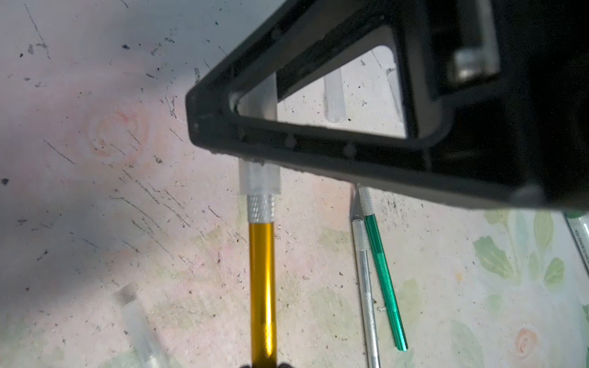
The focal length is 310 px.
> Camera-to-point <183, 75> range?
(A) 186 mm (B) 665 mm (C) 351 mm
(A) 186 mm
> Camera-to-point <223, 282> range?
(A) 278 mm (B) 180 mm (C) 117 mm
(B) 180 mm
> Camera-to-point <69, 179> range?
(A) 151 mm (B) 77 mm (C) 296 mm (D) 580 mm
(A) 151 mm
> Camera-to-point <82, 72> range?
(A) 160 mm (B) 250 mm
(A) 160 mm
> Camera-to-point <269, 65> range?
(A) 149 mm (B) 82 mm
(B) 82 mm
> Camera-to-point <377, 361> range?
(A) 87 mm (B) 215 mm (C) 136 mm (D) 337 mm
(B) 215 mm
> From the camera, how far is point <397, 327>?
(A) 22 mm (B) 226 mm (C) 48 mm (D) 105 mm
(B) 226 mm
